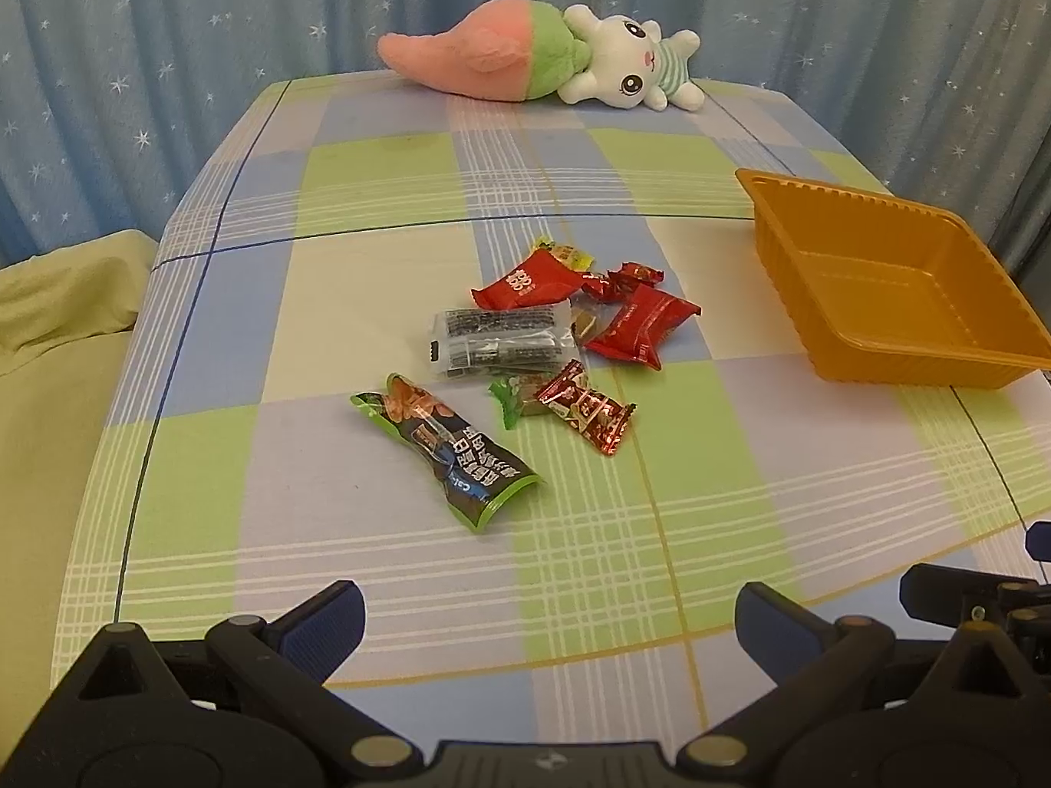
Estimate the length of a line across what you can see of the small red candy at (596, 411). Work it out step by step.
Real size ~ 5.1 cm
Edges: (554, 377), (624, 434)
Apparent size = sqrt((624 - 554)**2 + (434 - 377)**2) = 90 px
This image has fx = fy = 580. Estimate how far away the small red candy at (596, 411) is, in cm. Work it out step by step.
Distance = focal length * real size / apparent size = 580 * 5.1 / 90 = 32.9 cm
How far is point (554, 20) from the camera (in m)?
0.516
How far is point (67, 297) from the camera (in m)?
0.697
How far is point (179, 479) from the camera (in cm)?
28.8
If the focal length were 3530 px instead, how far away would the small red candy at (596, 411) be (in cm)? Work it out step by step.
Distance = focal length * real size / apparent size = 3530 * 5.1 / 90 = 200.0 cm
